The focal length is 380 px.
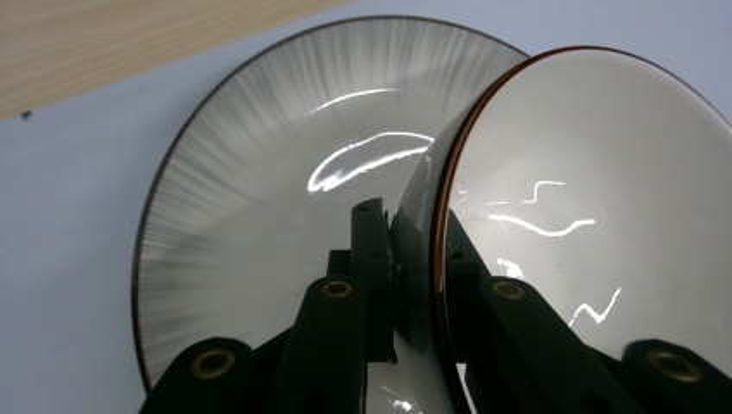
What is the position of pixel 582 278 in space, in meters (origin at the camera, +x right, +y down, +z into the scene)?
(0.084, 0.028, 0.145)

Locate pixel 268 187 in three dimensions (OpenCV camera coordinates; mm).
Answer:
(-35, -7, 134)

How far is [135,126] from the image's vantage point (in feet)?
0.454

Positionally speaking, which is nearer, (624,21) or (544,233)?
(544,233)

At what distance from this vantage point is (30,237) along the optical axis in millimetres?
123

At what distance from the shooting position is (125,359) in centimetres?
12.1

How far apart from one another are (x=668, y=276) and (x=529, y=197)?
0.056 metres

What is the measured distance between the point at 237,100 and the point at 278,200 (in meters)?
0.037

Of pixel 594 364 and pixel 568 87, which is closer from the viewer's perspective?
pixel 594 364

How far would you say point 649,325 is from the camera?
0.439ft

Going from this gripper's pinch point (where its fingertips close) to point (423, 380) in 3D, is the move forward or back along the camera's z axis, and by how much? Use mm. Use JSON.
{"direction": "back", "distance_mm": 38}

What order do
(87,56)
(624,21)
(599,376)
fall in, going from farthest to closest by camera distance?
(624,21), (87,56), (599,376)

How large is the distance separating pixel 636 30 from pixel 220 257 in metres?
0.264

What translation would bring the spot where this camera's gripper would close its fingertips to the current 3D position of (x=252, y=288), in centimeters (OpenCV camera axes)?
(-4.8, 2.0, 1.3)

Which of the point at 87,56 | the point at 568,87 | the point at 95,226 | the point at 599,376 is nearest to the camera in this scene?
the point at 599,376

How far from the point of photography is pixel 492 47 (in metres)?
0.150

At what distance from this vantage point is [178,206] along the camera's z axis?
0.111 meters

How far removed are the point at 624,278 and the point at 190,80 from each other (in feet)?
0.606

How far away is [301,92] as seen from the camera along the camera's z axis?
0.447 feet

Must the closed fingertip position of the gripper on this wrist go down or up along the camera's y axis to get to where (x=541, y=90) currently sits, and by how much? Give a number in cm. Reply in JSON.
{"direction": "up", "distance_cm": 4.0}

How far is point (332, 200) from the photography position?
14.1 cm

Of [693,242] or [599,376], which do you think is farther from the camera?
[693,242]

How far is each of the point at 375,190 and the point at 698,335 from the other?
0.121 m

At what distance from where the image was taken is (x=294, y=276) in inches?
5.20

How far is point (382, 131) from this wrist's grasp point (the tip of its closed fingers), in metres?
0.054

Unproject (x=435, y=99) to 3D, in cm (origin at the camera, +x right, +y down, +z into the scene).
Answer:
(2.9, -4.5, 15.7)

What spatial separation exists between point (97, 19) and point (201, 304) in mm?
142
